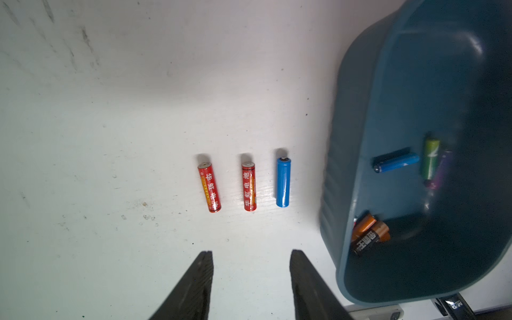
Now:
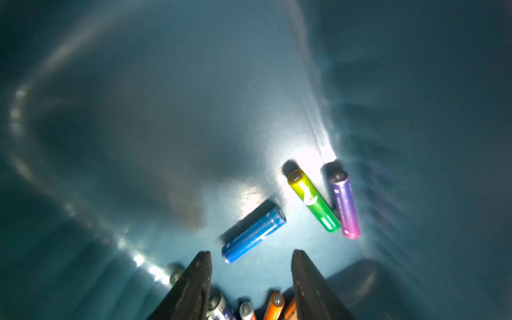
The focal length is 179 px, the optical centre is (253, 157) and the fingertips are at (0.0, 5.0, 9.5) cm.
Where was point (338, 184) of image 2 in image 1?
[447, 152]
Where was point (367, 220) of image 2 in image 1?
[445, 184]
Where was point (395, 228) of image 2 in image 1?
[457, 197]
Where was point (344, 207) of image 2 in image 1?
[442, 167]
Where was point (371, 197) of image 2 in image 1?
[455, 169]
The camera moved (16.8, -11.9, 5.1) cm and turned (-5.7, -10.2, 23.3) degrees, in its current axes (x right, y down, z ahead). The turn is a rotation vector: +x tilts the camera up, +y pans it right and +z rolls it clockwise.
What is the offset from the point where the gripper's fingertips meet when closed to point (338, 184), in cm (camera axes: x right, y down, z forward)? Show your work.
Match in image 1: (447, 152)
Lens distortion: small
With the camera's turn undone = (447, 152) rotated by (5.7, 10.2, -23.3) degrees = (513, 24)
Shift in x = 513 - 338 = 175 px
Pixels from centre = 513 - 253 = 260 px
Depth = (focal length * move right - pixels from centre * move ahead) / shift = (179 * 16.8 - 260 * 5.1) / 175 = (3007.2 - 1326) / 175 = 1681.2 / 175 = 9.6 cm
Right of the camera: about 4.5 cm
Down from the camera: about 1.3 cm
Offset = (right, down, depth) - fingertips = (4.5, 1.3, 9.6) - (0.0, 5.0, 9.5) = (4.5, -3.7, 0.1) cm
Between the fingers? no
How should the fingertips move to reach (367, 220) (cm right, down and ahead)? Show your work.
Match in image 1: (445, 184)
Lens distortion: small
With the camera's turn undone = (445, 184) rotated by (5.7, 10.2, -23.3) degrees = (523, 64)
Shift in x = 523 - 367 = 156 px
Pixels from centre = 523 - 253 = 270 px
Depth = (focal length * move right - pixels from centre * move ahead) / shift = (179 * 16.8 - 270 * 5.1) / 156 = (3007.2 - 1377) / 156 = 1630.2 / 156 = 10.5 cm
Right of the camera: about 6.7 cm
Down from the camera: about 3.4 cm
Offset = (right, down, depth) - fingertips = (6.7, 3.4, 10.5) - (0.0, 5.0, 9.5) = (6.7, -1.6, 1.0) cm
Between the fingers? no
